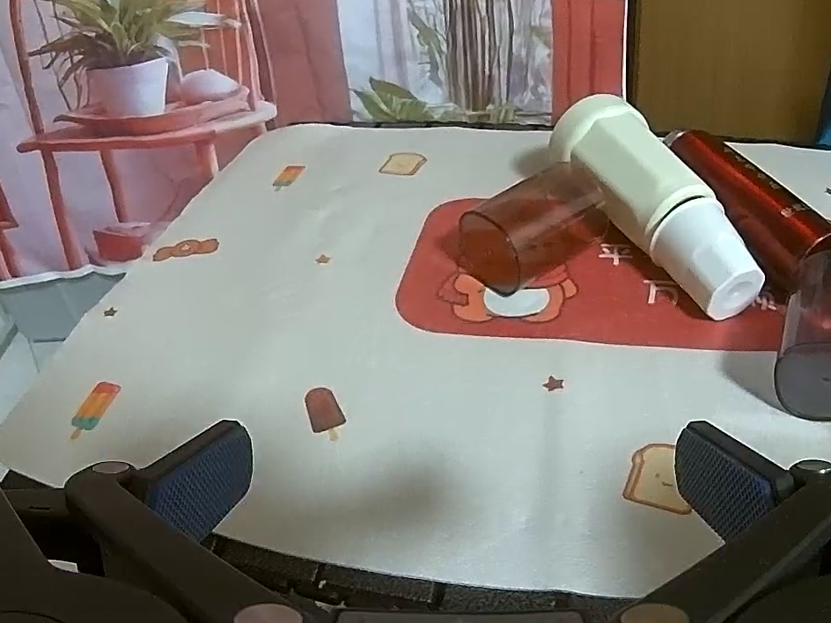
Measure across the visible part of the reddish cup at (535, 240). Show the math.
Real size ≈ 6.5 cm
Edges: (509, 187), (550, 269)
Size in pixels = sqrt((550 - 509)^2 + (269 - 187)^2) = 92 px
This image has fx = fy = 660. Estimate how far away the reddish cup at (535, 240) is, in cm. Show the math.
Depth = focal length * real size / size in pixels = 660 * 6.5 / 92 = 46.6 cm
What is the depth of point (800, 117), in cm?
68.6
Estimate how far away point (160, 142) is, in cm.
91.2
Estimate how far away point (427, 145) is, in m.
0.675
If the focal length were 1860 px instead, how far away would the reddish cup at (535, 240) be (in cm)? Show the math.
Depth = focal length * real size / size in pixels = 1860 * 6.5 / 92 = 131.4 cm
